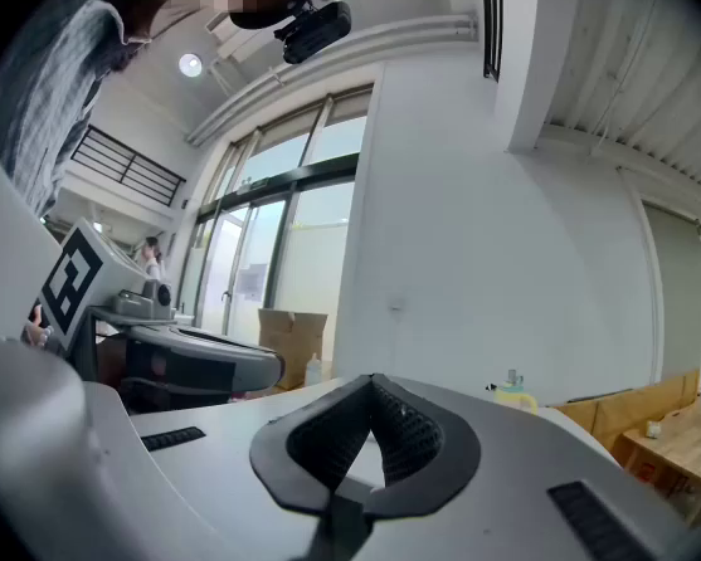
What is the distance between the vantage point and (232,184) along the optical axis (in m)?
3.155

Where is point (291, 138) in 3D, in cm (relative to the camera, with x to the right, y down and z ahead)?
(-106.3, -244.8, 282.6)

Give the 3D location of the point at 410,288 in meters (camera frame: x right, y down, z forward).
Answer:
(0.360, 0.049, 1.100)

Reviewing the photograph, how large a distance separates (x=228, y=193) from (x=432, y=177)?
354.1 cm

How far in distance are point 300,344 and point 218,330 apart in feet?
6.550

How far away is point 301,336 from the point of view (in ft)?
3.568

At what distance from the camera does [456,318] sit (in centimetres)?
95.6

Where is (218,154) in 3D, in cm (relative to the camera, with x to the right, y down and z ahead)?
(-338.4, -316.8, 382.2)

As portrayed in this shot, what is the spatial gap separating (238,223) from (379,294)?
102.47 inches

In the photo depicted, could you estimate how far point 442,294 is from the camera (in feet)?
3.331

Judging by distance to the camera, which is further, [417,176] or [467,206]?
[417,176]

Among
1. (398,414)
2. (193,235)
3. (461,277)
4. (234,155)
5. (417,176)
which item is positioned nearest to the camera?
(398,414)

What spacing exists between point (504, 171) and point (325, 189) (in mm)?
1774

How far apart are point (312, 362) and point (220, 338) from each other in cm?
98.2

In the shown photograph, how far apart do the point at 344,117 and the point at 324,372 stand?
11.106 feet

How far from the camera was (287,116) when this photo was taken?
328.7cm

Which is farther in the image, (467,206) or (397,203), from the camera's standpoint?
(397,203)

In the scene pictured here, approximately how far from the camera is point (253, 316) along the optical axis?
6.695 feet

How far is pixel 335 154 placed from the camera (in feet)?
7.094

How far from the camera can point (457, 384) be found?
0.873 m

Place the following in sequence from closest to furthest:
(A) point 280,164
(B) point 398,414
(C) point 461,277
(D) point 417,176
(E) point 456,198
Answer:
(B) point 398,414
(C) point 461,277
(E) point 456,198
(D) point 417,176
(A) point 280,164

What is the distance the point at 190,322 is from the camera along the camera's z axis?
2497mm

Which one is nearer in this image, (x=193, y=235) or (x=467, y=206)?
(x=467, y=206)
